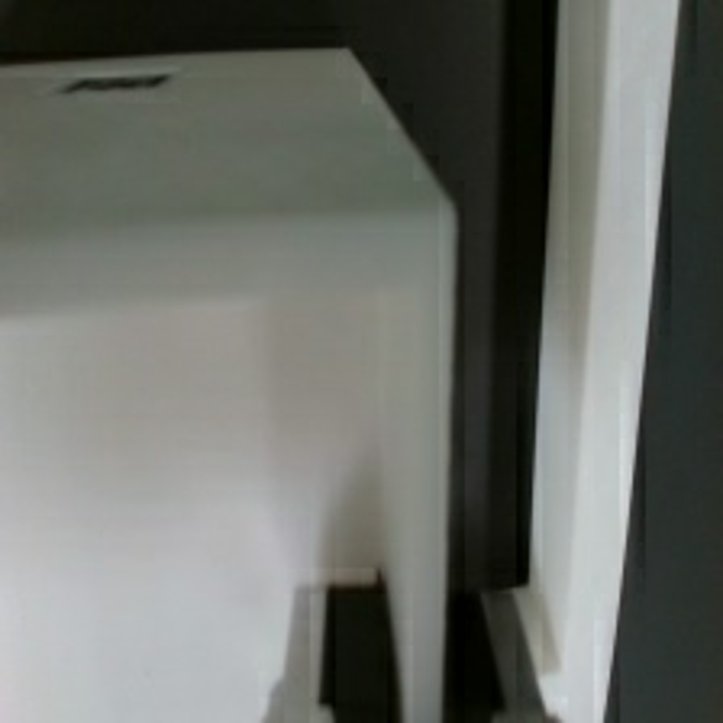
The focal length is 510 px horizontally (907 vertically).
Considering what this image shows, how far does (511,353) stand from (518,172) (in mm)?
38

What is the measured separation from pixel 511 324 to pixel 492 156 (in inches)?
1.43

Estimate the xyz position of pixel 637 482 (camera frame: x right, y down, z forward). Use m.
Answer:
(0.111, 0.029, 0.210)

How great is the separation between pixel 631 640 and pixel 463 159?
148 mm

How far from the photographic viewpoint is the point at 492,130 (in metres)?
0.17

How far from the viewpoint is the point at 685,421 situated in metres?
0.21

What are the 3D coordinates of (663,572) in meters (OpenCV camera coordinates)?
(0.129, 0.053, 0.222)

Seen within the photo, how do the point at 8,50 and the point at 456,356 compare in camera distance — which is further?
the point at 456,356

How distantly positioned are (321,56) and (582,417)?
10.5 centimetres

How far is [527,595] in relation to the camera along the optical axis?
21.0 centimetres

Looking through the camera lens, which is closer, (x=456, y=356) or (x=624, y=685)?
(x=456, y=356)

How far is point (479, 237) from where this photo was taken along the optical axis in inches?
7.05

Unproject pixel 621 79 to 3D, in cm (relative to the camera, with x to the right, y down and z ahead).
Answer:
(7.1, -4.4, 14.3)

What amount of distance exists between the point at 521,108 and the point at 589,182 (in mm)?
29

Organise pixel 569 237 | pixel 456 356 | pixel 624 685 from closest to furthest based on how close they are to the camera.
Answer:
pixel 569 237 → pixel 456 356 → pixel 624 685

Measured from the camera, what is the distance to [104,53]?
15.2 cm

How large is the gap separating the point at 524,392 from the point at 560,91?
0.06m

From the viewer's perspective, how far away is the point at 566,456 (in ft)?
0.58

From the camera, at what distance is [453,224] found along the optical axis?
0.580ft

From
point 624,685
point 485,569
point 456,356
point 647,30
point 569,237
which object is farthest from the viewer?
point 624,685

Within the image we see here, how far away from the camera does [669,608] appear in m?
0.23

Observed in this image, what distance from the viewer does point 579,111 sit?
0.516ft

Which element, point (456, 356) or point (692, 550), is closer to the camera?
point (456, 356)
